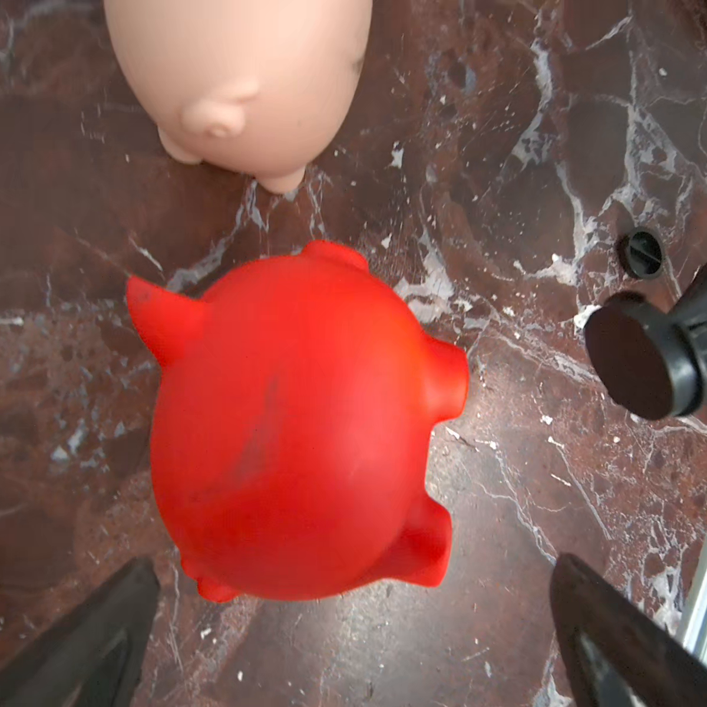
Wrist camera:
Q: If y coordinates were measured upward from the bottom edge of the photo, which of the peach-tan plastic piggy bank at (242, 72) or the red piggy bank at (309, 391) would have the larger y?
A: The peach-tan plastic piggy bank.
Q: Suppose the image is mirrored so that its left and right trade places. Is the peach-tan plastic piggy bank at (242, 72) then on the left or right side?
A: Right.
